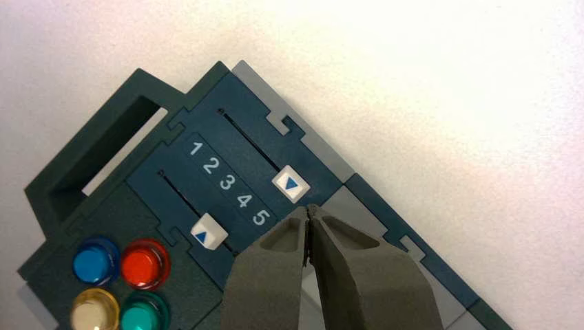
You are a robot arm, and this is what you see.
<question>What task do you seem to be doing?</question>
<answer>Possibly operating a control on a task board</answer>
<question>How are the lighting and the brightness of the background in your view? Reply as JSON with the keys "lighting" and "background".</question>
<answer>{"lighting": "bright", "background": "very pale, nearly washed out"}</answer>
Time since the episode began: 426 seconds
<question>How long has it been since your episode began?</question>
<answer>426 seconds</answer>
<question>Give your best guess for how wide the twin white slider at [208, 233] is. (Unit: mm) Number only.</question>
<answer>19</answer>
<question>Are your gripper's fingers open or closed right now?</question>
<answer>Your gripper's fingers look closed, with their tips together.</answer>
